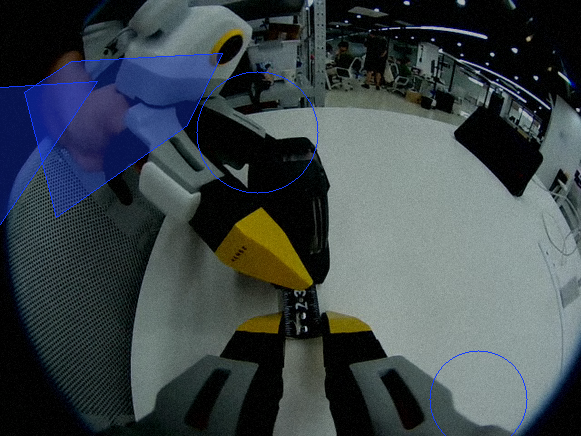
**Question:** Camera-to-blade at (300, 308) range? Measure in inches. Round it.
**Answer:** 4 in

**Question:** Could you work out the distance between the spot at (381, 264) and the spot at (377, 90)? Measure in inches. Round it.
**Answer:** 199 in

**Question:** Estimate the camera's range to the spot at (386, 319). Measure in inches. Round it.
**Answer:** 5 in

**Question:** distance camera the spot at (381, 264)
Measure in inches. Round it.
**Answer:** 6 in

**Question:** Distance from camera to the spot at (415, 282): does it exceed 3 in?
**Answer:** yep

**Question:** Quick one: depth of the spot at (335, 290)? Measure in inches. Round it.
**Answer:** 5 in

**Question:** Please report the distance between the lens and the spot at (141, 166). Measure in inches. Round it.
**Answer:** 3 in

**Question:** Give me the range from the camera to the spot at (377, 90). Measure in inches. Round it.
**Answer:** 141 in

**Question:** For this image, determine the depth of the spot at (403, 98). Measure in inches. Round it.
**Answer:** 131 in

